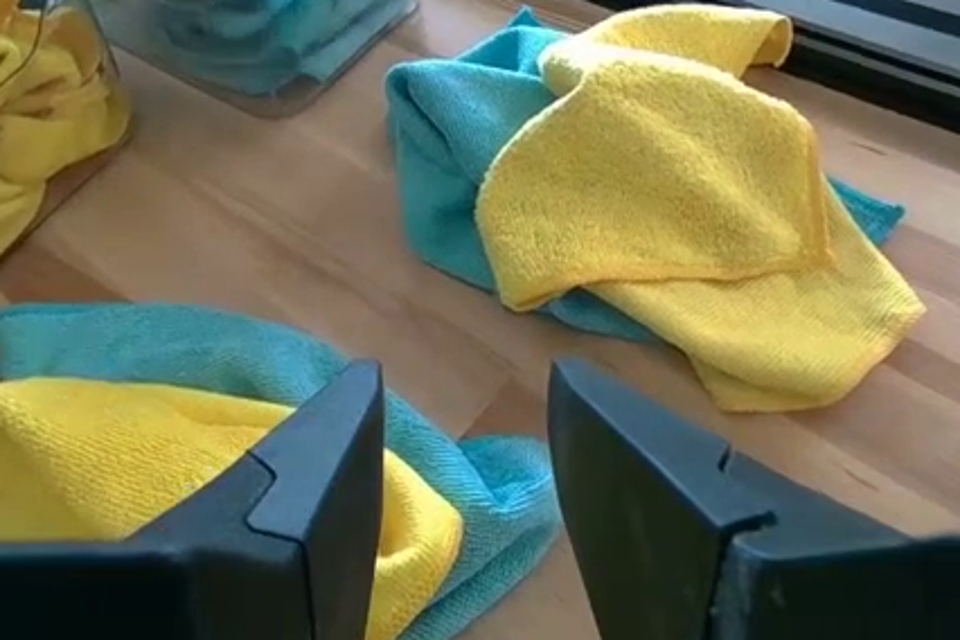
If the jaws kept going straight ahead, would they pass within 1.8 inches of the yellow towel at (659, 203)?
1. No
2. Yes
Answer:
1
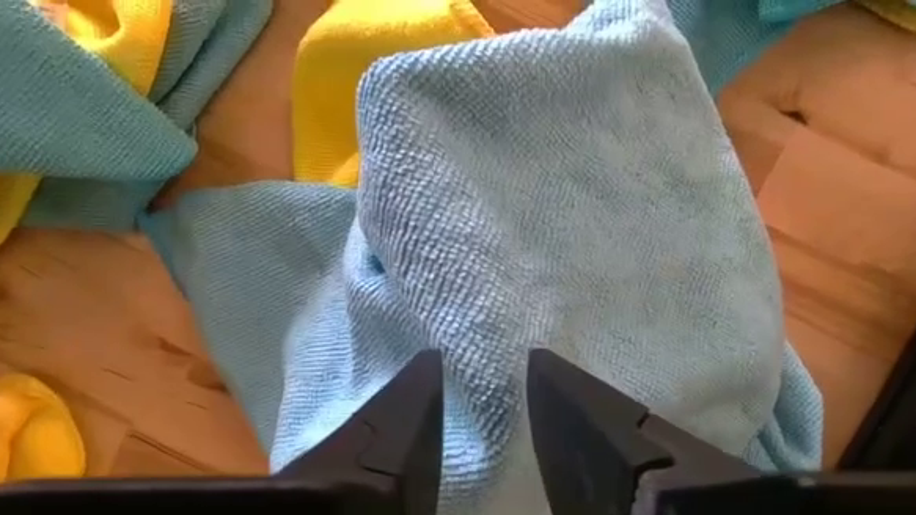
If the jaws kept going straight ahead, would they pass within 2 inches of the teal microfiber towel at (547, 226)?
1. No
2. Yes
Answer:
2
